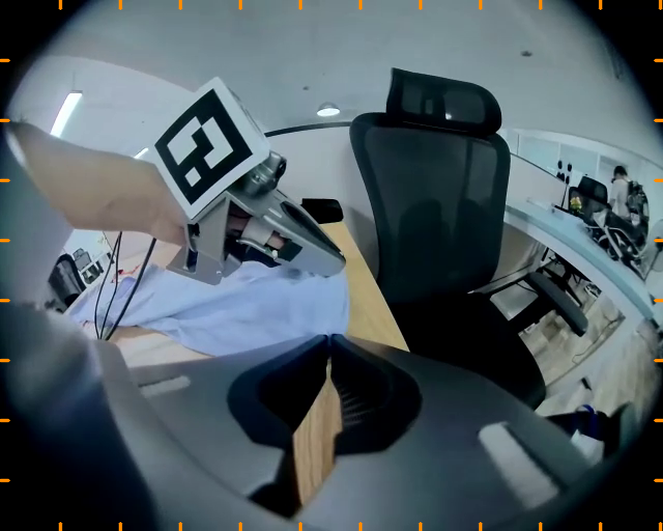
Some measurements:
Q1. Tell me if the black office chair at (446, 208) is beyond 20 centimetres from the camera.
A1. yep

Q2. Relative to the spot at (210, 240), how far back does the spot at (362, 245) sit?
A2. about 48.6 centimetres

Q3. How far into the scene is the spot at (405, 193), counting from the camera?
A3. about 36.8 centimetres

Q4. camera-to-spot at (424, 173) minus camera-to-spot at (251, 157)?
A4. about 26.6 centimetres

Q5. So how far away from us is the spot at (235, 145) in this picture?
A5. about 7.2 centimetres

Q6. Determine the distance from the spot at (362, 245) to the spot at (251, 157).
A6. about 53.5 centimetres

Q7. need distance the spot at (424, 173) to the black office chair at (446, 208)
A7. about 11.5 centimetres

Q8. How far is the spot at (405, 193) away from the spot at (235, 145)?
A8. about 40.2 centimetres

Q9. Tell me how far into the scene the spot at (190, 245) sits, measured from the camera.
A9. about 9.8 centimetres

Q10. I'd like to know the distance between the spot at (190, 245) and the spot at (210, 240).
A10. about 1.9 centimetres

